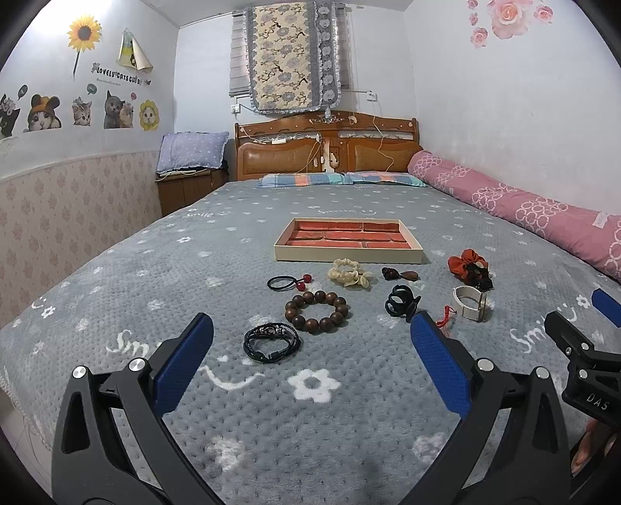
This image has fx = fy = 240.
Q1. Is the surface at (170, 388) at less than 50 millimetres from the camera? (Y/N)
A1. N

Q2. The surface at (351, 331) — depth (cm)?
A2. 31.5 centimetres

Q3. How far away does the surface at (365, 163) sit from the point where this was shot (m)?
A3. 2.052 metres

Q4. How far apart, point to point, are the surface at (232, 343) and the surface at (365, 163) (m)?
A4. 2.063 metres

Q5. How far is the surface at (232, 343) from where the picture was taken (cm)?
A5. 28.7 centimetres

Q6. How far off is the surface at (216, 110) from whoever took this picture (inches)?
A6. 79.3 inches

